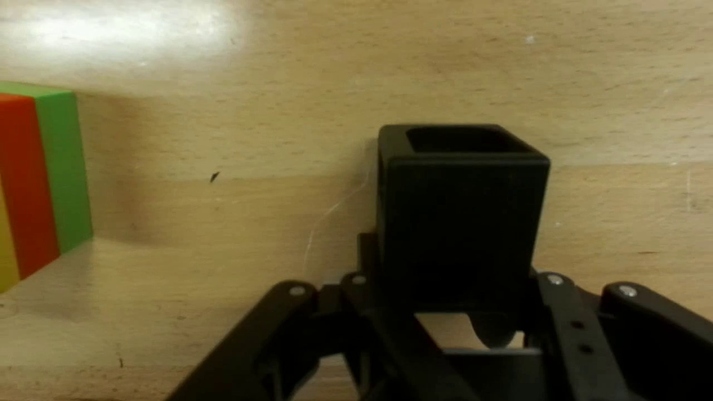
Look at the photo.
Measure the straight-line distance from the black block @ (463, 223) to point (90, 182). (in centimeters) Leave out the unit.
15

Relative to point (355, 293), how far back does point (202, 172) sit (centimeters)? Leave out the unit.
5

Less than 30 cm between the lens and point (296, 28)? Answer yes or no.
Yes.

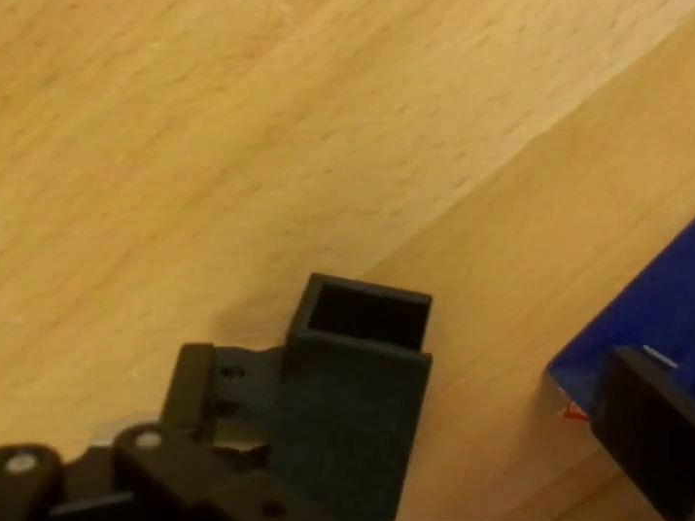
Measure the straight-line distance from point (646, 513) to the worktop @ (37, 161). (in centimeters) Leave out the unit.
21

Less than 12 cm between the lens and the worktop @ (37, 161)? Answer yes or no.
No.

